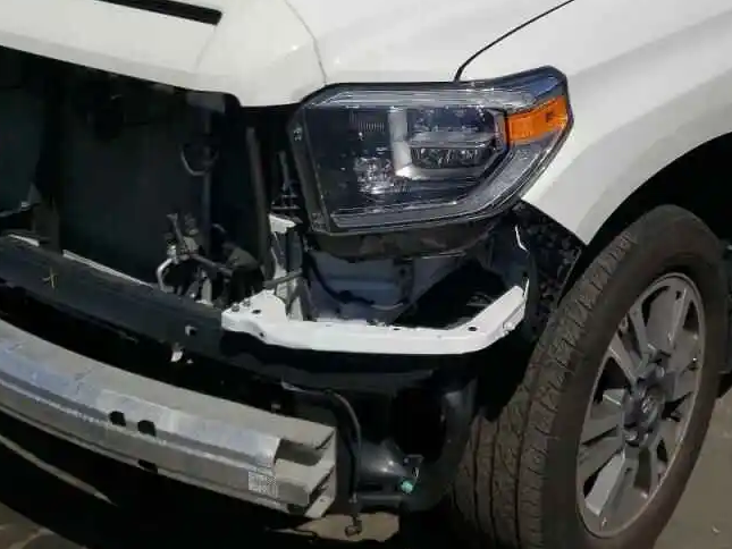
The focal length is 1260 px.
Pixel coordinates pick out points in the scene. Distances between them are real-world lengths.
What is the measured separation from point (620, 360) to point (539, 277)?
56 centimetres

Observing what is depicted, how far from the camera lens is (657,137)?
2525 millimetres

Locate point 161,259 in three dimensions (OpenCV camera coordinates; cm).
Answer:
(-41, -3, 259)

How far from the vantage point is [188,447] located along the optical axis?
2.33m

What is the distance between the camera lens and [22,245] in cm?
269

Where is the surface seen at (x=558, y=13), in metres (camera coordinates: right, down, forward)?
(0.37, -0.51, 2.40)

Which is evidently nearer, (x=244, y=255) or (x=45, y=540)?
(x=244, y=255)

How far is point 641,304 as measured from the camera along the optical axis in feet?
9.21

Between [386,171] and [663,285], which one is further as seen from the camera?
[663,285]

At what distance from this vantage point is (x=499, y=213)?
218cm

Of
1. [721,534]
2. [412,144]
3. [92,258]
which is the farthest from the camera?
[721,534]

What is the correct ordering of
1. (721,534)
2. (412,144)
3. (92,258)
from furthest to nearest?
(721,534) > (92,258) > (412,144)

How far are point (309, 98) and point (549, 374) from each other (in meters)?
0.76

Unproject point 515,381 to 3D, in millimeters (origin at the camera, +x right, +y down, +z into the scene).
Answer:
(297, 211, 2509)

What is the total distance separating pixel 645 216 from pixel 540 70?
54 centimetres

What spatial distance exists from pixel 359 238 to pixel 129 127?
0.64 metres

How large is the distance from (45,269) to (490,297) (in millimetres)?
930

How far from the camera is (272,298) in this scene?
228 cm

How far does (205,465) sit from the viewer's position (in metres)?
2.32

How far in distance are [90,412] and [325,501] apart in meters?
0.48

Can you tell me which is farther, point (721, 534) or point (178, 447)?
point (721, 534)

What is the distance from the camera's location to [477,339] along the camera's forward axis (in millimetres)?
2181

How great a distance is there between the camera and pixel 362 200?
7.21 ft
